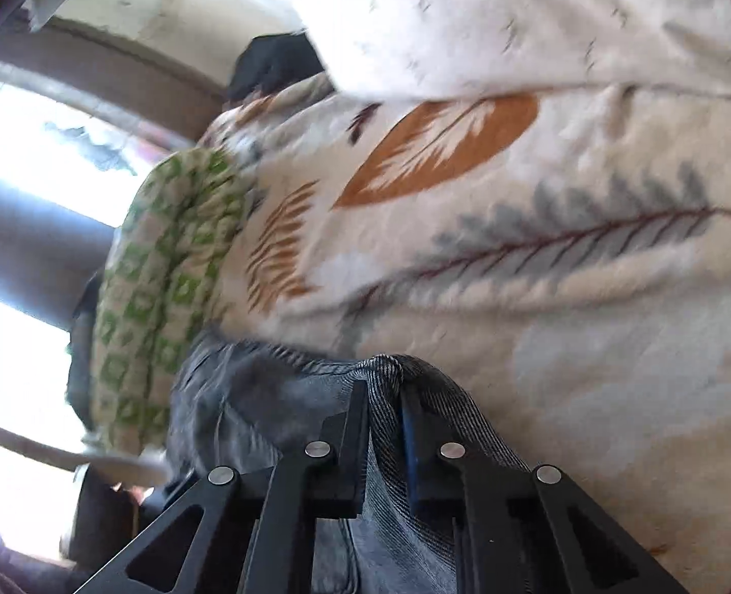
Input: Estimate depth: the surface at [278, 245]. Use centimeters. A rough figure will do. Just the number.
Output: 30
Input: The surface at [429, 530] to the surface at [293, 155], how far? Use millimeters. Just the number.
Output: 389
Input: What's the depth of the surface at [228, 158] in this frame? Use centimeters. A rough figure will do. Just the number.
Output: 40
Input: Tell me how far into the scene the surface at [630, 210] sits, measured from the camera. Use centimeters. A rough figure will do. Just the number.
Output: 9
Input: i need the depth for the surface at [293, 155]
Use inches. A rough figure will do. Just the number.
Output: 14
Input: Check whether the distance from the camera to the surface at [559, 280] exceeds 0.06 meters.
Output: yes
